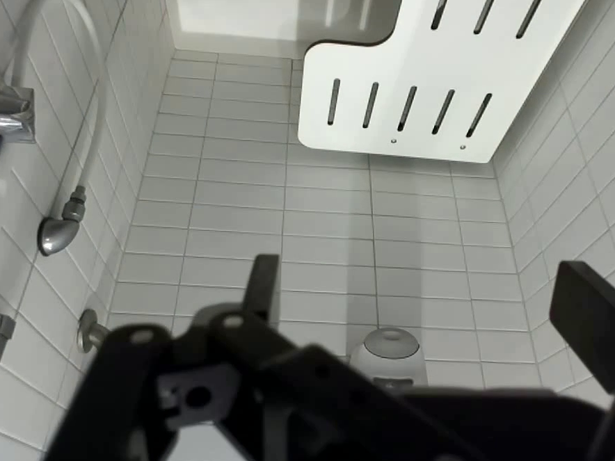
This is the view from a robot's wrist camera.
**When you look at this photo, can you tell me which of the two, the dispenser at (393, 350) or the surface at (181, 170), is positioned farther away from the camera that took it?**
The surface at (181, 170)

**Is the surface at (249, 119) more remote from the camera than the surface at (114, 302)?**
Yes

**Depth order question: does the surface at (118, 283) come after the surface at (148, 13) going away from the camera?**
No

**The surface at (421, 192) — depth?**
1.34 meters

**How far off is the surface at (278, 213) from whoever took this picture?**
1.30 meters

